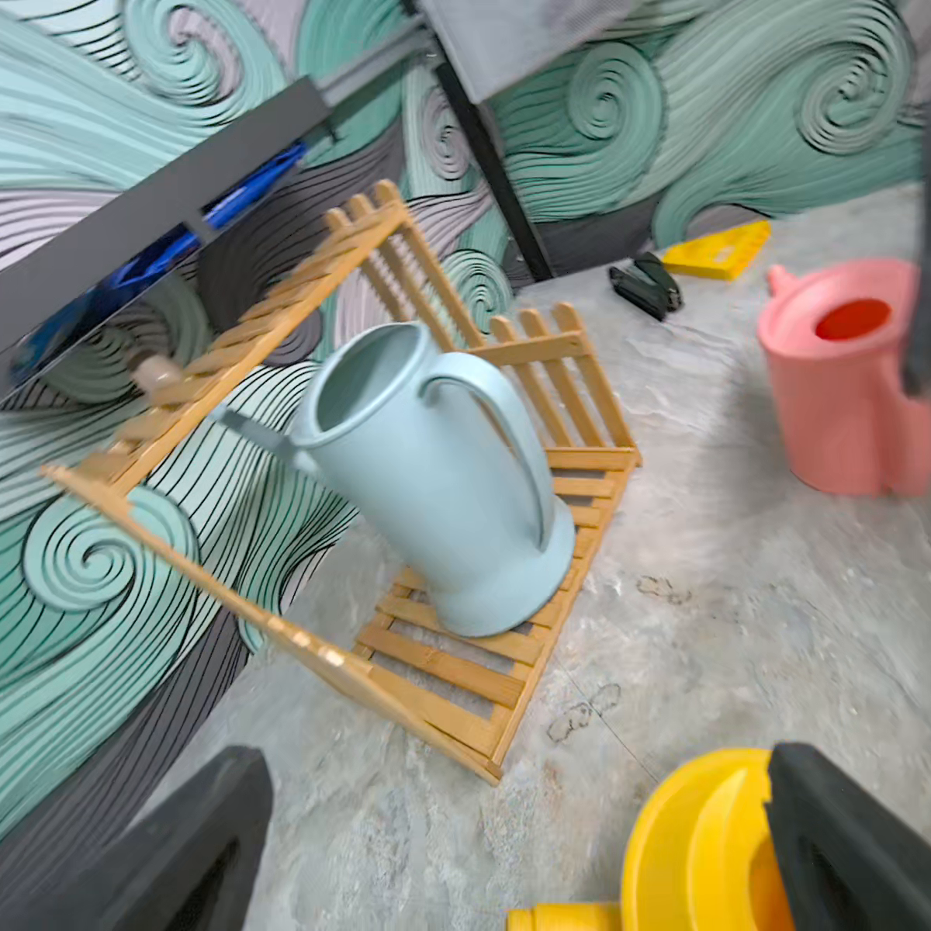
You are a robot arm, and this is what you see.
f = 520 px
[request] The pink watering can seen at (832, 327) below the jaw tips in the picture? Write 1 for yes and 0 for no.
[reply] 0.
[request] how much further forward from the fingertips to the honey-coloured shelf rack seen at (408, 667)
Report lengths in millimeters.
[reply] 277mm.
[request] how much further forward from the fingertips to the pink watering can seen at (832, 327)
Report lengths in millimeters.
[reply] 280mm.
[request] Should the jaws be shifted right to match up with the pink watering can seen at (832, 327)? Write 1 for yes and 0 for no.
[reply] 1
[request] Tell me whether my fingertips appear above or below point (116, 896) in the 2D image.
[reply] Above.
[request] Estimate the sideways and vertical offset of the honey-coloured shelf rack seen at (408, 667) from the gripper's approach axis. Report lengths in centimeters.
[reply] 9.4cm left; 26.2cm down.
